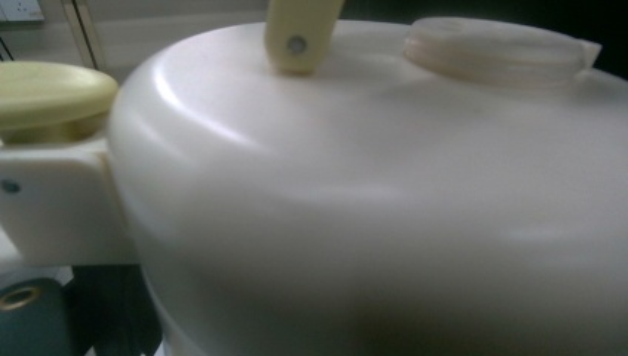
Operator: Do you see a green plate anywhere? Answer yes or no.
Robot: no
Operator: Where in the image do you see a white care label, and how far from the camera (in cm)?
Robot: can't see any white care label
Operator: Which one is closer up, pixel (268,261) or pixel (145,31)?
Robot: pixel (268,261)
